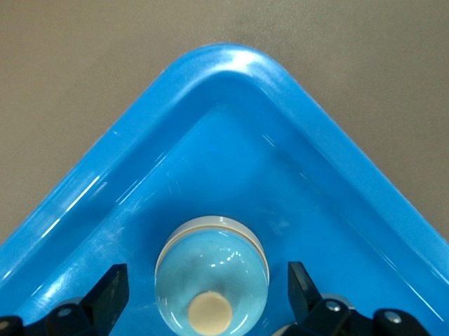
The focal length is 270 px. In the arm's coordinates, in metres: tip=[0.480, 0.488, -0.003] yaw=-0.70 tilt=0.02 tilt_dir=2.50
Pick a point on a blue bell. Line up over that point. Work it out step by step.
Blue bell: at (211, 283)
Where the gripper would land: (208, 267)
Error right in the image ≈ 0.005 m
Error up in the image ≈ 0.014 m (as if seen from straight overhead; perspective puts the point's pixel below the landing spot)
Image right, in the arm's axes = (cos(yaw), sin(yaw)) = (cos(-0.70), sin(-0.70)) = (0.765, -0.644)
Image up, in the arm's axes = (-sin(yaw), cos(yaw)) = (0.644, 0.765)
Move = error right × image right + error up × image up = 0.005 × (0.765, -0.644) + 0.014 × (0.644, 0.765) = (0.013, 0.007) m
Target = tip + move = (0.480, 0.488) + (0.013, 0.007) = (0.493, 0.495) m
Length of the move = √(0.013² + 0.007²) = 0.015 m
Lined up to begin with (within 0.02 m)? 0.015 < 0.02, so yes
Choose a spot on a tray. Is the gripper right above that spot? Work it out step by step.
Tray: at (231, 66)
Where the gripper would land: (208, 267)
Error right in the image ≈ 0.015 m
Error up in the image ≈ 0.108 m
Image right, in the arm's axes = (cos(yaw), sin(yaw)) = (cos(-0.70), sin(-0.70)) = (0.765, -0.644)
Image up, in the arm's axes = (-sin(yaw), cos(yaw)) = (0.644, 0.765)
Move = error right × image right + error up × image up = 0.015 × (0.765, -0.644) + 0.108 × (0.644, 0.765) = (0.081, 0.073) m
Target = tip + move = (0.480, 0.488) + (0.081, 0.073) = (0.561, 0.561) m
Length of the move = √(0.081² + 0.073²) = 0.109 m
Lined up (within 0.02 m)? 0.109 ≥ 0.02, so no
